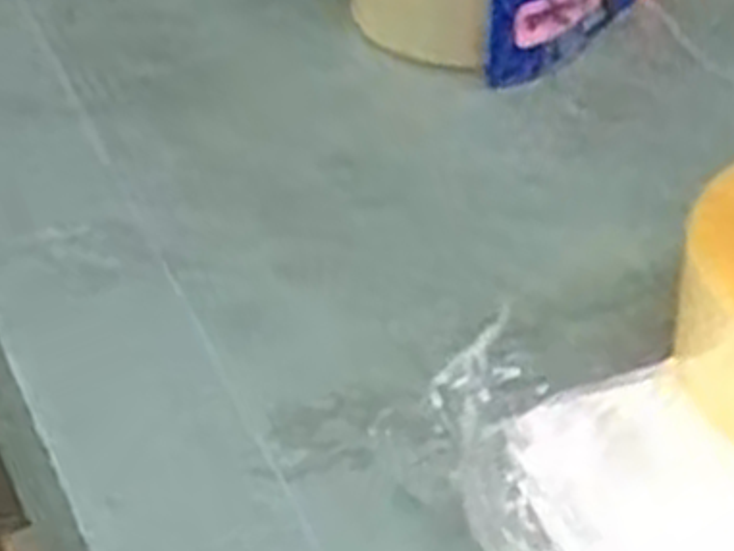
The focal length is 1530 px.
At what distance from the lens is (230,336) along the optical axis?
582mm

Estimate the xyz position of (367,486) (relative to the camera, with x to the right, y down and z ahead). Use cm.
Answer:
(0.0, 7.0, 50.9)

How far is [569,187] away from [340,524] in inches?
8.32

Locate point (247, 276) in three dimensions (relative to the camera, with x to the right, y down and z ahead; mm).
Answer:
(-46, 1, 608)

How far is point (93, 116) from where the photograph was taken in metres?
0.72

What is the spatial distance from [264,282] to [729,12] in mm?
328

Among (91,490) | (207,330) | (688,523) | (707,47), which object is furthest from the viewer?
(707,47)

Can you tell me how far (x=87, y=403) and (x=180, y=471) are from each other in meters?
0.05

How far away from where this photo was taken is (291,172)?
0.65 meters

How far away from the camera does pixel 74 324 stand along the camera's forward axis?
1.984 ft

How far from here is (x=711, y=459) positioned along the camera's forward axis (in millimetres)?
484

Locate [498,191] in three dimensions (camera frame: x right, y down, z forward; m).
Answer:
(0.054, -0.034, 0.634)

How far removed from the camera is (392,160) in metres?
0.66

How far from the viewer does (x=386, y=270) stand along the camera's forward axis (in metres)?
0.59

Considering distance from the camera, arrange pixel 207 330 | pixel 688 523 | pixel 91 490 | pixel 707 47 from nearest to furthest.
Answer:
pixel 688 523 < pixel 91 490 < pixel 207 330 < pixel 707 47

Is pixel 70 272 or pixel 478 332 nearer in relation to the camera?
pixel 478 332

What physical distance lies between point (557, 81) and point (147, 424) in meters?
0.28

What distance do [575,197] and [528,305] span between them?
91 mm

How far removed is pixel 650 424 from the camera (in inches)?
19.63

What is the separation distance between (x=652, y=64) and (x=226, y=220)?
235mm

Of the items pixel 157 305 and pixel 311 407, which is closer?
pixel 311 407

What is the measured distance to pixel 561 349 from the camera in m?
0.56

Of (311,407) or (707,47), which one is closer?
(311,407)
